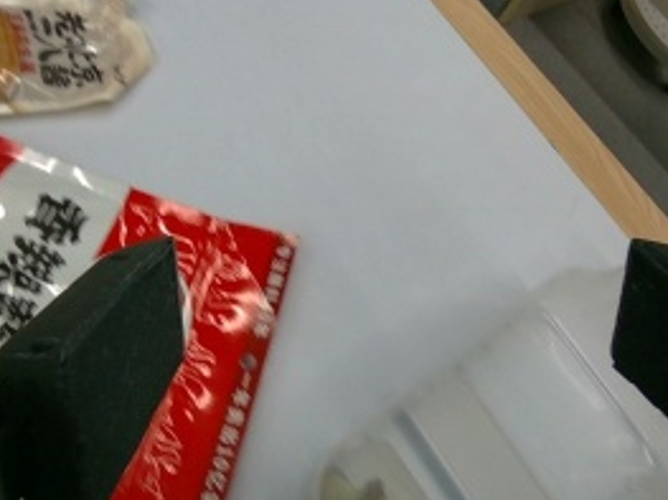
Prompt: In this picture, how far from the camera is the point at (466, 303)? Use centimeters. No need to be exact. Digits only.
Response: 36

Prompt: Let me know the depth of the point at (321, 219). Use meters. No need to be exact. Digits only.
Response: 0.35

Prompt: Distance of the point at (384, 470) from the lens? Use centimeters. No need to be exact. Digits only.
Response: 29

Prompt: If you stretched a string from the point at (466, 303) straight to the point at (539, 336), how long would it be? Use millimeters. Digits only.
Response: 56

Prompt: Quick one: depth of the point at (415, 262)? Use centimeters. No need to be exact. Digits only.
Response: 36

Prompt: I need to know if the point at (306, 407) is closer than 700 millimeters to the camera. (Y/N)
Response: Y

